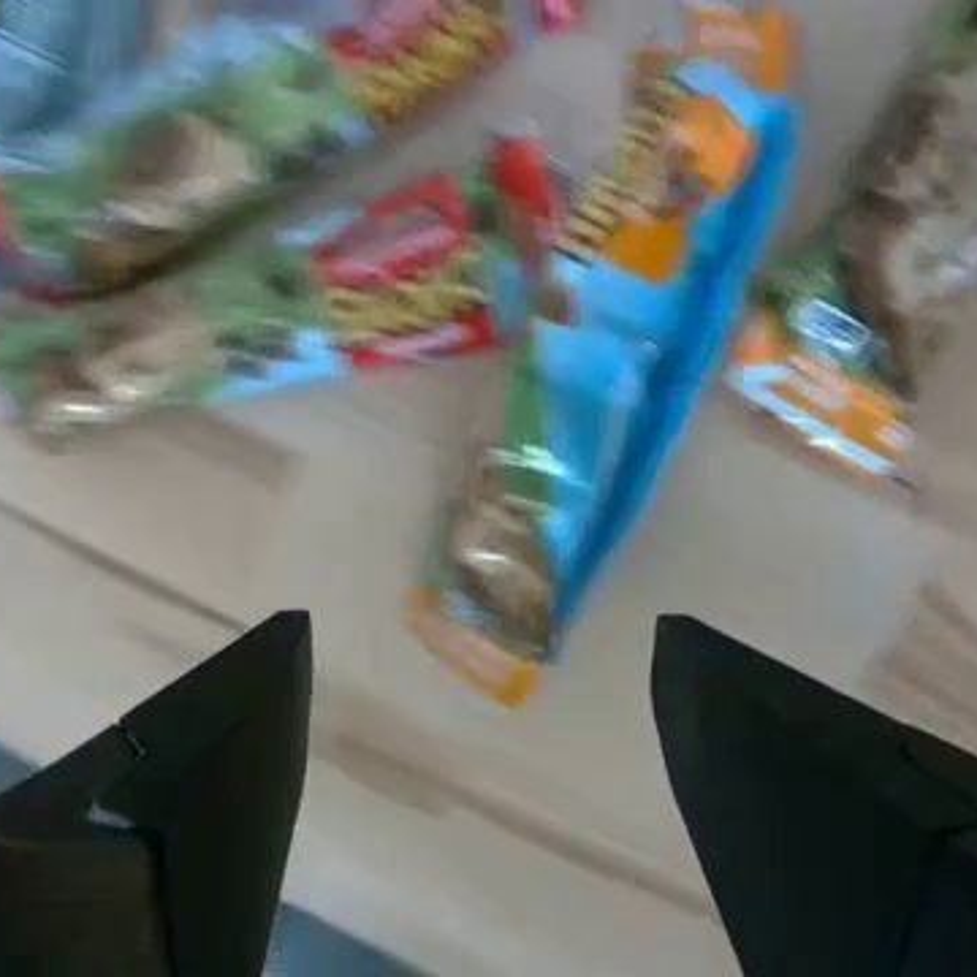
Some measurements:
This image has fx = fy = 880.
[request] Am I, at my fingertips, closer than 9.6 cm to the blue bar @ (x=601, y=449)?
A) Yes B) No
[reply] A) Yes
